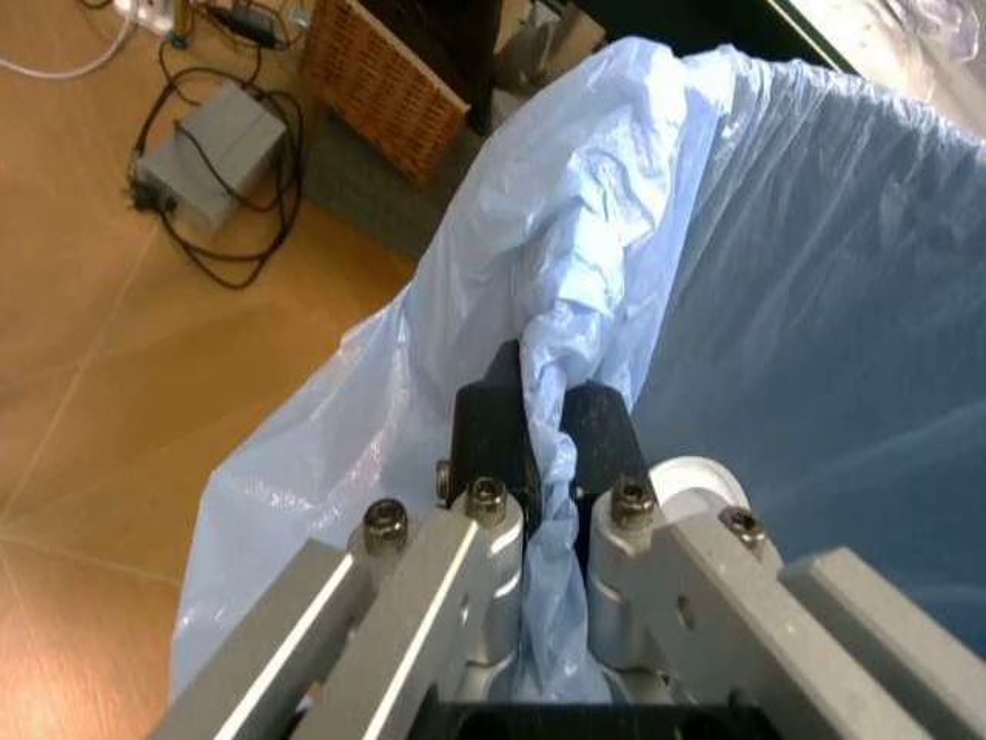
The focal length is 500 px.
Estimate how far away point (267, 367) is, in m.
0.807
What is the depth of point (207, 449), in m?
0.713
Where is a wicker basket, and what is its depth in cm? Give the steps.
Position in the image: (358, 65)
Endpoints: (344, 119), (409, 50)
Span in pixels = √((409 − 344)² + (119 − 50)²) = 95 px
Actual span ≈ 16.9 cm
Depth = focal length × actual span ÷ span in pixels = 500 × 16.9 ÷ 95 = 88.9 cm
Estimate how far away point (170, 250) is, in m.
0.801
